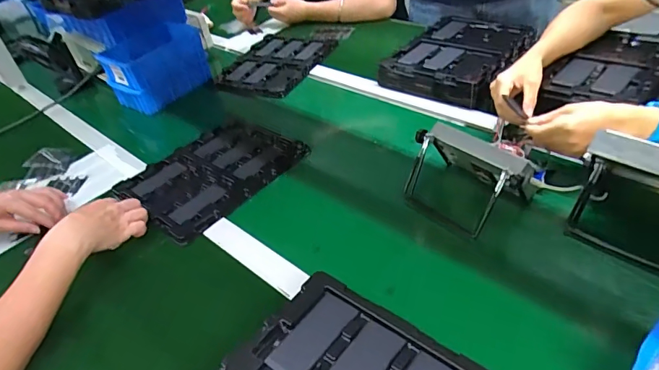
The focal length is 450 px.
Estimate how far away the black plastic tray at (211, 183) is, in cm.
77.0
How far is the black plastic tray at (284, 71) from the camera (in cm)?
108.8
